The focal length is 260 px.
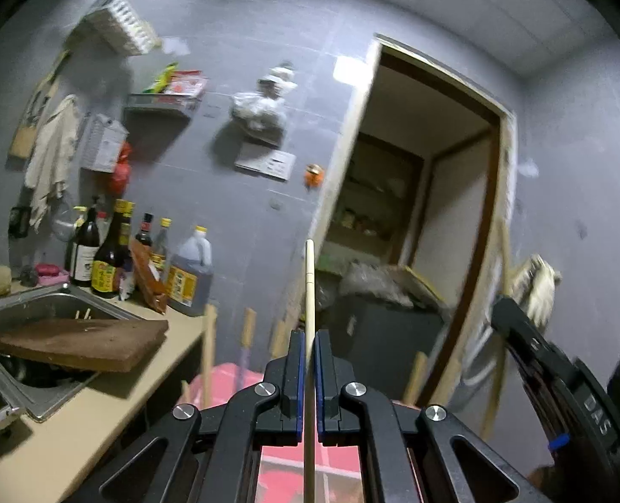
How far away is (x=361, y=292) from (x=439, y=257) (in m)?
0.626

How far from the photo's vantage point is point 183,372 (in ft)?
2.411

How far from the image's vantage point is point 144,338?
359 mm

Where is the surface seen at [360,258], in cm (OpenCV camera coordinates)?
(42.3, 5.7, 217.8)

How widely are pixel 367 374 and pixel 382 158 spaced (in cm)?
175.9

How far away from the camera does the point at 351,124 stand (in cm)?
80.3

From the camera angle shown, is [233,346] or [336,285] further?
[336,285]

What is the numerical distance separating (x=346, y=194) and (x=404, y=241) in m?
0.615

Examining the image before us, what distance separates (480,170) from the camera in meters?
1.286

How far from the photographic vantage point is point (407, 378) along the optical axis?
123.9 cm

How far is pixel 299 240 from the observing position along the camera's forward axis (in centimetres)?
79.8

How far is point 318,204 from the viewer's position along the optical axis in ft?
2.625

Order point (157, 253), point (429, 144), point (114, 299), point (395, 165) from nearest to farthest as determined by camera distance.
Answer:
1. point (114, 299)
2. point (157, 253)
3. point (429, 144)
4. point (395, 165)

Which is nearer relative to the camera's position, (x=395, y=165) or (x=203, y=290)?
(x=203, y=290)

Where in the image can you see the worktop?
(92, 418)

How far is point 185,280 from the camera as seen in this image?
0.669m

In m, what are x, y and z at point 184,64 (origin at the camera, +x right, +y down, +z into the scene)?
(-0.475, -0.736, 0.731)

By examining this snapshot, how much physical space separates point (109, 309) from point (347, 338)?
3.562 feet
